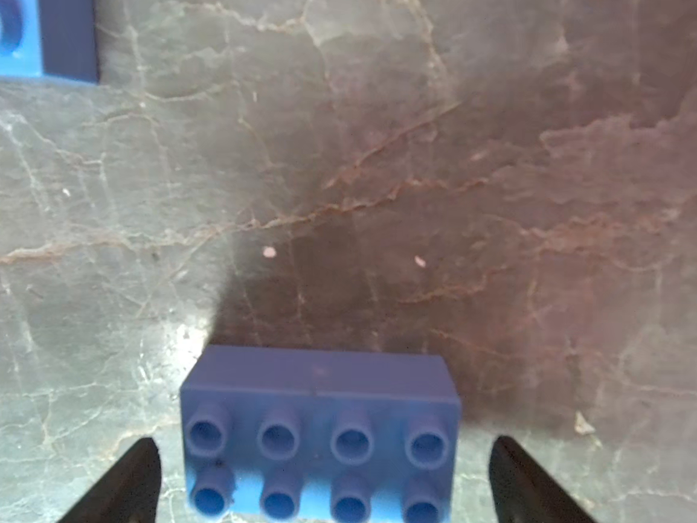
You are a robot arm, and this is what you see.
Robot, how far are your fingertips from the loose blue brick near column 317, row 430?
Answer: Approximately 0.5 in.
